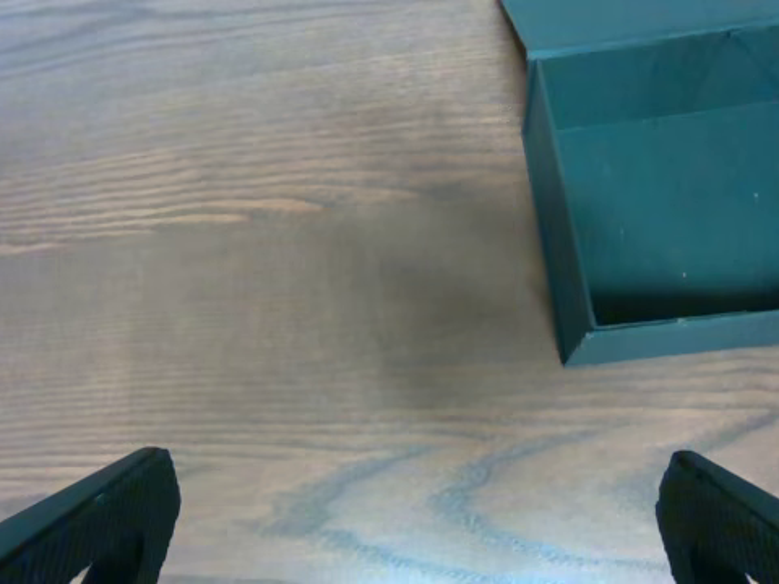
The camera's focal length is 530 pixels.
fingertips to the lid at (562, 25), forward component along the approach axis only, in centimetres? Roughly 40.0 centimetres.
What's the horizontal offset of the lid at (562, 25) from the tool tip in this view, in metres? Estimate: 0.119 metres to the right.
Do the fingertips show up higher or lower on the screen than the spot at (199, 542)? In the image, the fingertips appear higher than the spot at (199, 542).
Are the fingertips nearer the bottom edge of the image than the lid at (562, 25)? Yes.
